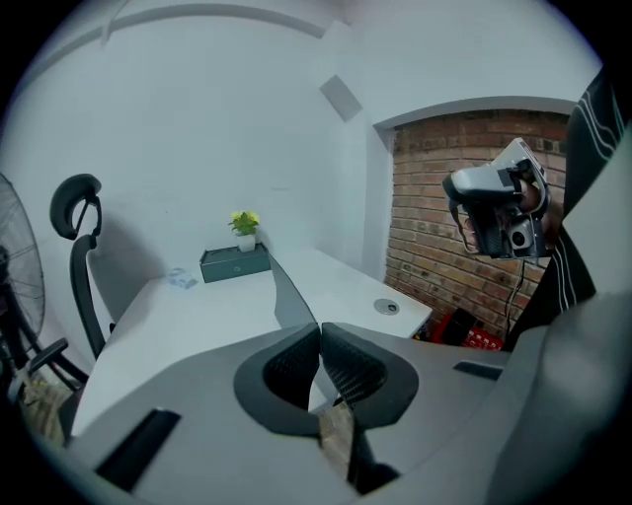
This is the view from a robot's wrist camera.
From the camera, how far is the surface at (276, 119) (cm)? -> 50.2 cm
In this photo, does the surface at (392, 160) lie less than 160 cm from the point the shot was taken from? -> Yep
Depth of the surface at (434, 324) from the viewer (cm)? -> 61.4 cm
